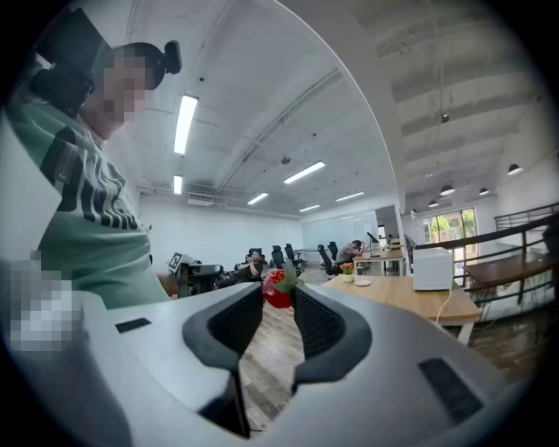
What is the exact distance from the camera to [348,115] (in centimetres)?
212.9

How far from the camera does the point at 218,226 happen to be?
501.7 centimetres

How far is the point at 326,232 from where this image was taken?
6520 millimetres

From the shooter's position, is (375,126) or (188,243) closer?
(375,126)

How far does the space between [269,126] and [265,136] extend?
0.280 m

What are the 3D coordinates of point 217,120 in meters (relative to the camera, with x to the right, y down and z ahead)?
(-1.170, -1.836, 1.969)

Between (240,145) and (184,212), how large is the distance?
11.622 feet

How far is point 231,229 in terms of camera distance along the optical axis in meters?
5.251

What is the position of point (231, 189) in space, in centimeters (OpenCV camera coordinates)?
(-193.1, -119.0, 484.0)

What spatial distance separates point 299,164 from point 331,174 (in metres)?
1.389

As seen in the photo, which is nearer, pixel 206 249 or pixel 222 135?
pixel 222 135

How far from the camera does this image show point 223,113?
184.0 centimetres

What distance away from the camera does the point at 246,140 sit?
2588 mm

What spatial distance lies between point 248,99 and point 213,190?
3.575m

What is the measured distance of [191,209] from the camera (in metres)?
4.571

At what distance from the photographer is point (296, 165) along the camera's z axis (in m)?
3.936

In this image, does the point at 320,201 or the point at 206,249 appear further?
the point at 320,201

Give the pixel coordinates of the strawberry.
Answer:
(275, 289)
